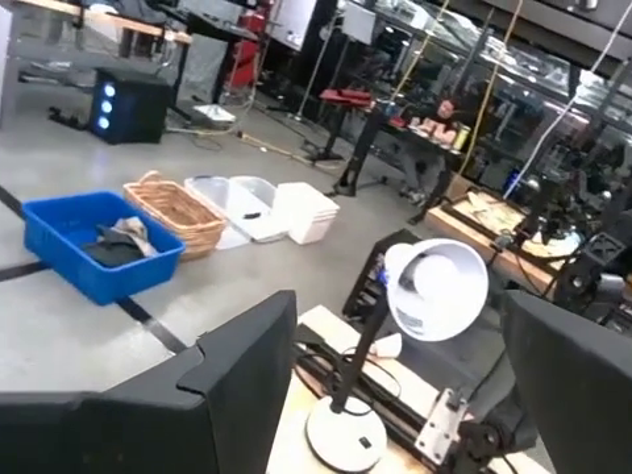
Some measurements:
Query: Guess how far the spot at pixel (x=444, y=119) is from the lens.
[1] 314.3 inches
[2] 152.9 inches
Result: [2] 152.9 inches
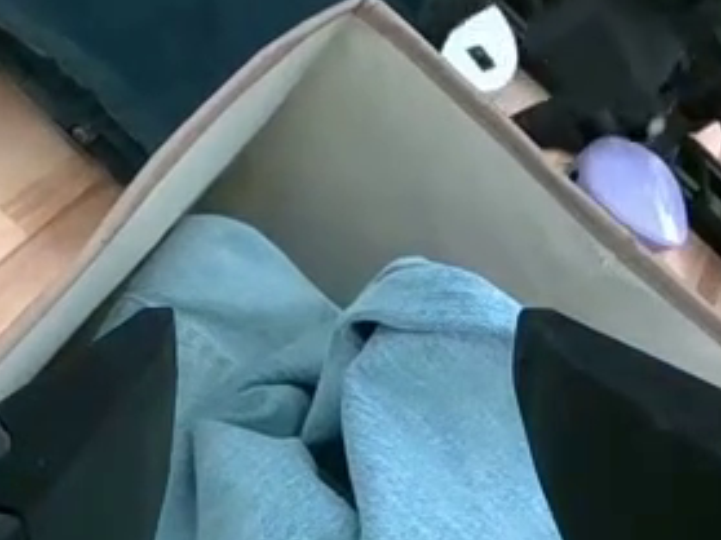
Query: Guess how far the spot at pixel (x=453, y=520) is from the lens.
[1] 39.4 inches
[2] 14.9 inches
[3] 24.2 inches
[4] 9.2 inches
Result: [4] 9.2 inches
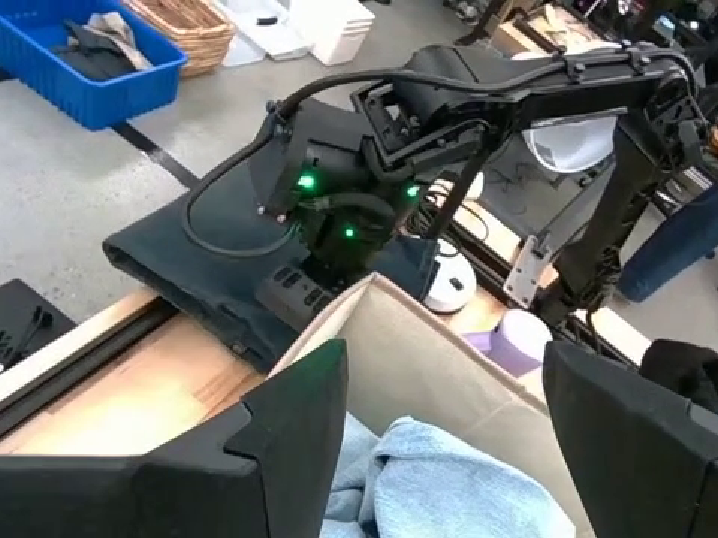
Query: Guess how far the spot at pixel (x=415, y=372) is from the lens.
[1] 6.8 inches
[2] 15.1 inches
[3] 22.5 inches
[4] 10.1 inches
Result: [2] 15.1 inches
